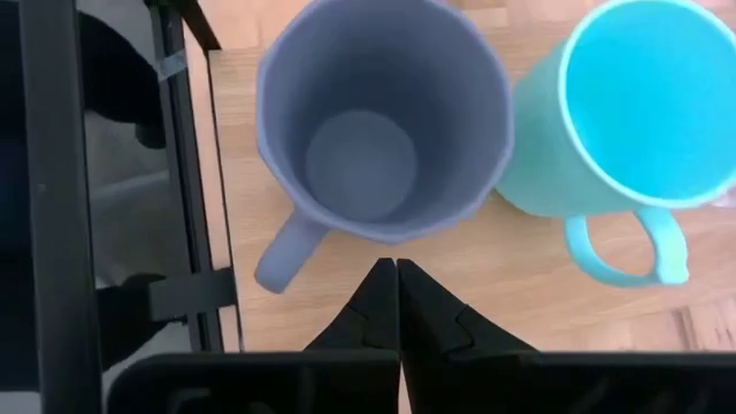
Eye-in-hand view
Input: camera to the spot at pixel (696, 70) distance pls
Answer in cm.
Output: 16.1 cm
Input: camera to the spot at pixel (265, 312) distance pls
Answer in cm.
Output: 21.2 cm
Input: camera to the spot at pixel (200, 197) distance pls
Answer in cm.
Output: 25.6 cm
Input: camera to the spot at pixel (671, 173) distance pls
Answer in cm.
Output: 16.9 cm
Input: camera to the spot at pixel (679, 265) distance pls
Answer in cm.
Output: 15.1 cm
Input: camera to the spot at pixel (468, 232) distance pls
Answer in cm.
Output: 23.3 cm
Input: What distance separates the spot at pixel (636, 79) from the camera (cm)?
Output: 18.0 cm
